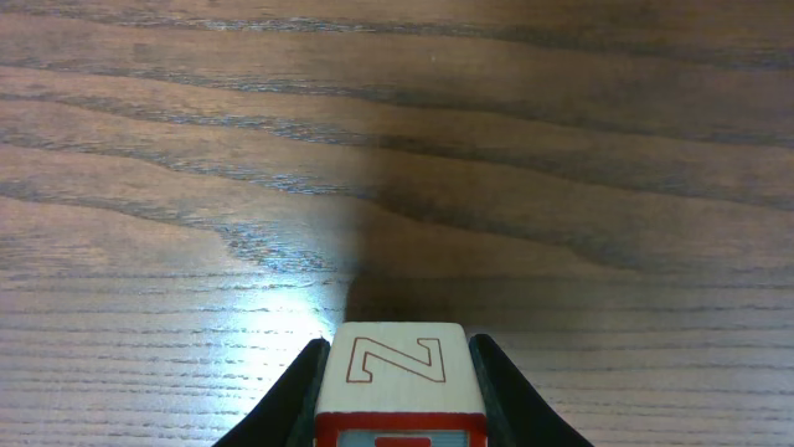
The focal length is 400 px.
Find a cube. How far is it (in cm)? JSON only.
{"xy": [401, 397], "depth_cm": 7.0}
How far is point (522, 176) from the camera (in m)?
0.102
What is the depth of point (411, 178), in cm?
10.4
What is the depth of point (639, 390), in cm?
10.8
